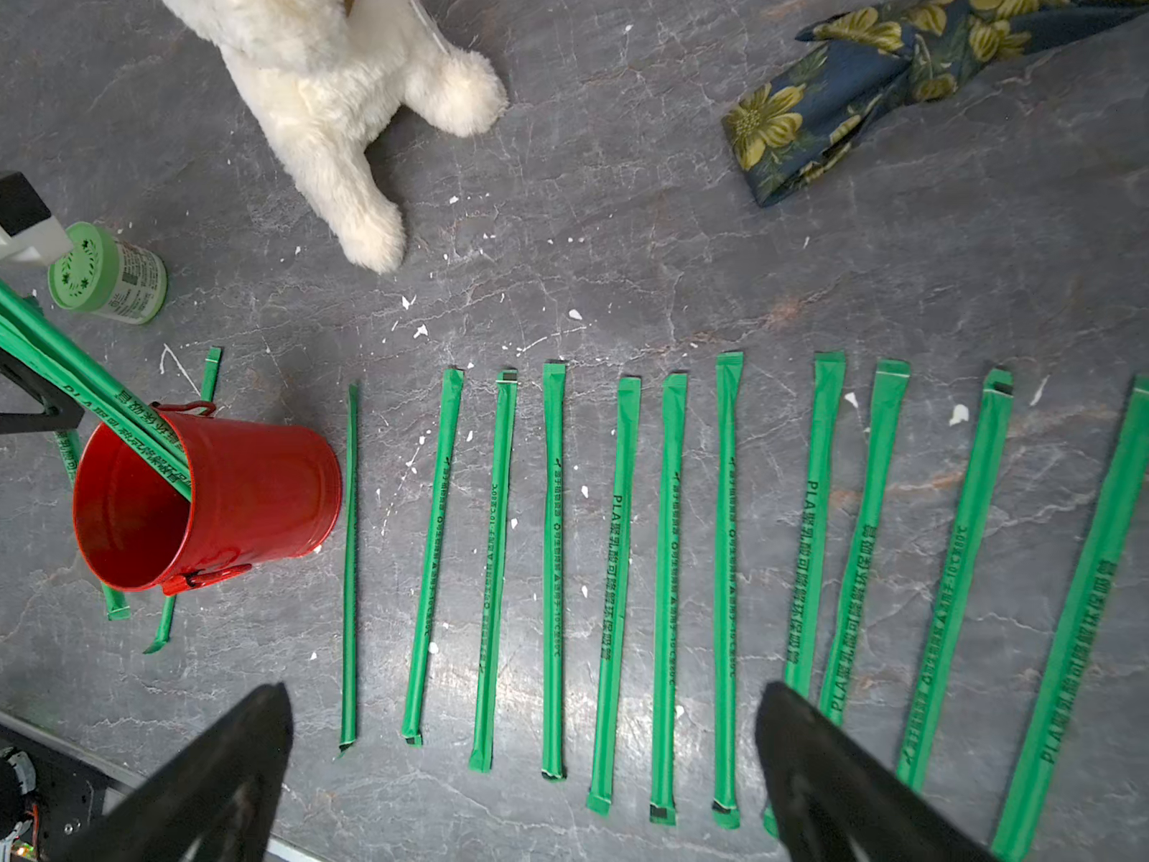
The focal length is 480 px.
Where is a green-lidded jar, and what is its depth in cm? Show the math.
Pixel: (108, 279)
Edge pixels: (93, 312), (126, 243)
Size in the image = √((126 − 93)² + (312 − 243)²) = 76 px
Physical size ≈ 5.9 cm
Depth = focal length × physical size / size in the image = 480 × 5.9 / 76 = 37.3 cm
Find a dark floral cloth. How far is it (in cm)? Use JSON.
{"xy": [898, 52], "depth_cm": 23.1}
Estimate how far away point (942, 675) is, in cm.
23.6
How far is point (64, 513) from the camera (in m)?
0.45
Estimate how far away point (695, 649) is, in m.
0.27
